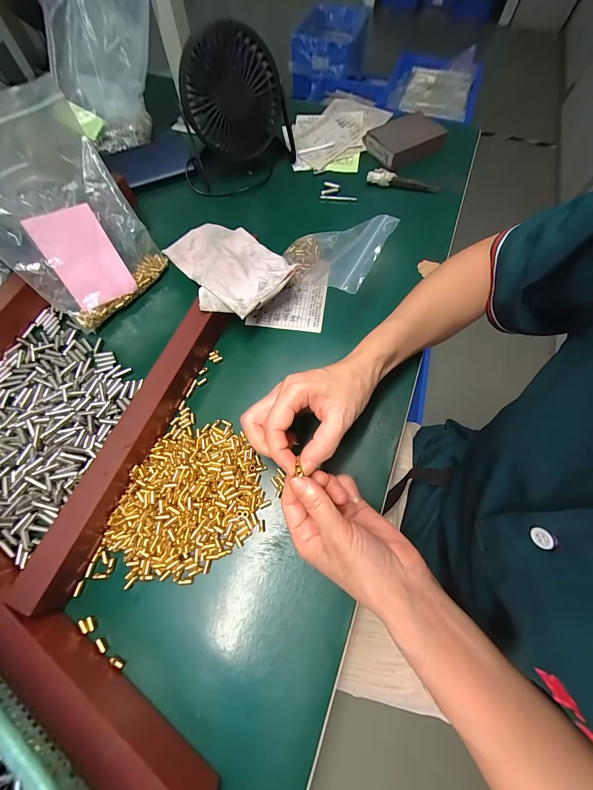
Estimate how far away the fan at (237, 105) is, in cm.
39.9
